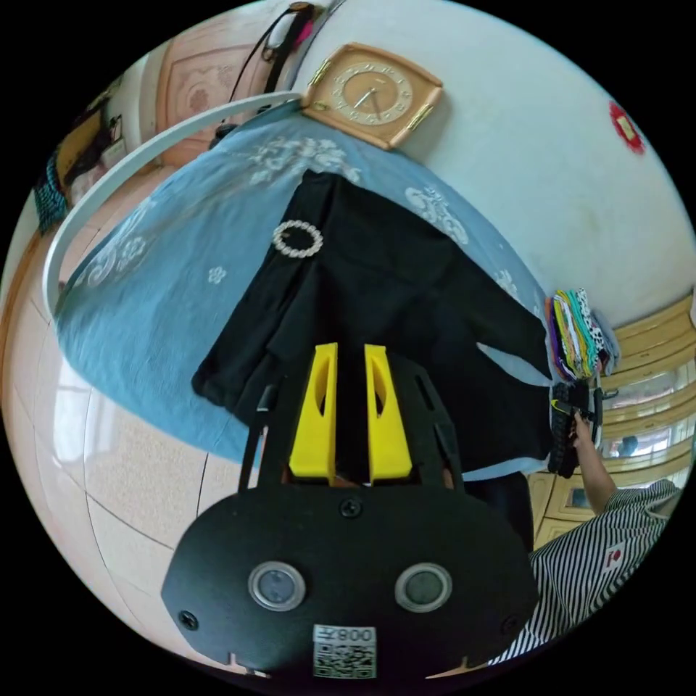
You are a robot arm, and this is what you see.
Estimate how far from the lens pixel (x=466, y=191) is. Roughly is fine. Tell me briefly.
Answer:
80 cm or so.
How far would I have to move to get from pixel (x=380, y=217) to pixel (x=466, y=191) in a straight line? Roughly is fine. Tell me briefly.
Answer:
approx 87 cm
Check whether the distance from the camera to pixel (x=380, y=217) exceeds 90 cm. Answer yes or no.
Answer:
no
How far does the camera sit from pixel (x=349, y=249)? Roughly is fine. Tell me briefly.
Answer:
The camera is 37 cm from pixel (x=349, y=249).
I want to know how far pixel (x=354, y=210) is from the camera. Roughly is fine. Tell me briefly.
Answer:
Maybe 39 cm.
If you measured from the camera, how much farther would pixel (x=255, y=204) be than pixel (x=259, y=305)? Roughly is fine. Tell me briefly.
Answer:
Roughly 5 cm farther from the camera.
At what distance from the camera does pixel (x=182, y=390) appear? Roughly is fine. Tell me briefly.
Answer:
It's about 23 cm away.
